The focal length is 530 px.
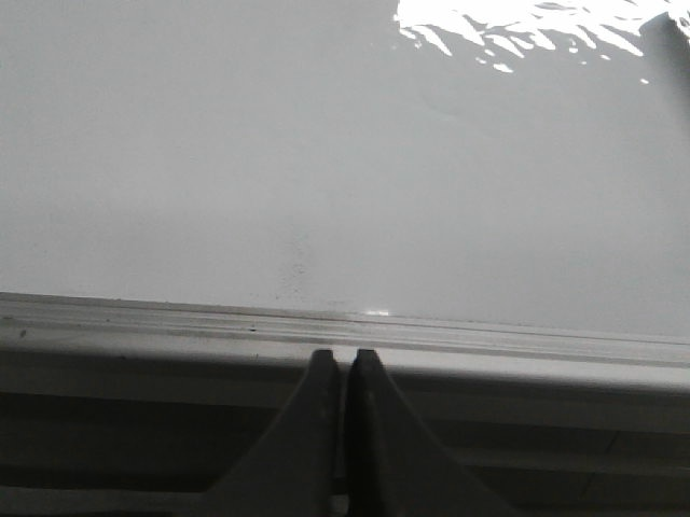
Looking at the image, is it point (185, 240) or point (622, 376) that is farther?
point (185, 240)

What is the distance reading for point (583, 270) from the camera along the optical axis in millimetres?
196

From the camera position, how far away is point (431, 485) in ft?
0.221

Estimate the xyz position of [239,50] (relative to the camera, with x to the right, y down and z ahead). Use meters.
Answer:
(-0.040, -0.070, 0.200)

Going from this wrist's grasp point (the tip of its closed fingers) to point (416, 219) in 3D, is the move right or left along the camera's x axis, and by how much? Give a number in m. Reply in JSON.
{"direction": "right", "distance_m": 0.026}

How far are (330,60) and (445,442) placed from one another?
0.473ft

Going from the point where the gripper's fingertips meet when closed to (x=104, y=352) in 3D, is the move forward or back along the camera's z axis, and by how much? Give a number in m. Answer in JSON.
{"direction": "forward", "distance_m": 0.030}

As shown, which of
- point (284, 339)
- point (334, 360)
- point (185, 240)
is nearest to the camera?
point (334, 360)

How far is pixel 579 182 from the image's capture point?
21.0 centimetres

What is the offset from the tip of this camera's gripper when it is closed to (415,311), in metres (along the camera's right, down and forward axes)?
(0.025, -0.006, 0.073)

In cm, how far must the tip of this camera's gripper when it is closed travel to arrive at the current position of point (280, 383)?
4.7

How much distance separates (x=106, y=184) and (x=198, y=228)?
0.120 ft

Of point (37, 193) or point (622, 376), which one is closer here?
point (622, 376)

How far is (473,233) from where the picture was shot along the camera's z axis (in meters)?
0.196

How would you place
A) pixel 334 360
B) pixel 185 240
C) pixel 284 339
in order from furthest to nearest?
pixel 185 240
pixel 284 339
pixel 334 360

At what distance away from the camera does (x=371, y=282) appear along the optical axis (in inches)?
7.50

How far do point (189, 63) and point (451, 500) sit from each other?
17.9cm

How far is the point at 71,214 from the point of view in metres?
0.189

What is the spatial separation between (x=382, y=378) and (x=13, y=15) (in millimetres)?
195

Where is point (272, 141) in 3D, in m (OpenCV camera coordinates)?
(-0.027, -0.035, 0.196)

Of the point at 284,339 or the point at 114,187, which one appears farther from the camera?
the point at 114,187

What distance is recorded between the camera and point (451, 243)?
0.637ft

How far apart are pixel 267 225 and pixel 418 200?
0.184 ft

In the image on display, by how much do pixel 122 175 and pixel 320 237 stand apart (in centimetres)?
7.4

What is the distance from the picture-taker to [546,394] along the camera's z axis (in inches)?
6.54

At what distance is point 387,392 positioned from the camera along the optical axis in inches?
3.63

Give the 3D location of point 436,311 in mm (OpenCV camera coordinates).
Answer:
(32, 27, 190)
